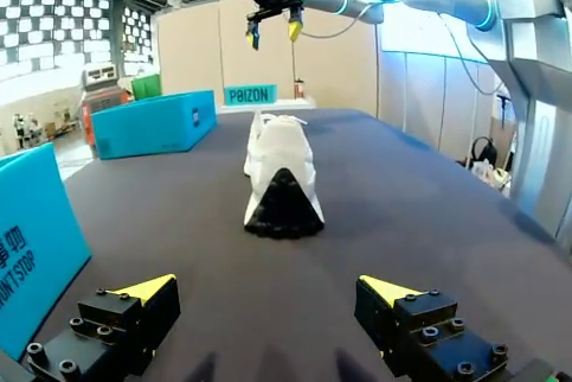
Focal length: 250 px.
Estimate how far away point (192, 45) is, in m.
2.367
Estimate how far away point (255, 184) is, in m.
0.270
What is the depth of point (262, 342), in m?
0.155
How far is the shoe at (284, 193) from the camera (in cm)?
26.4
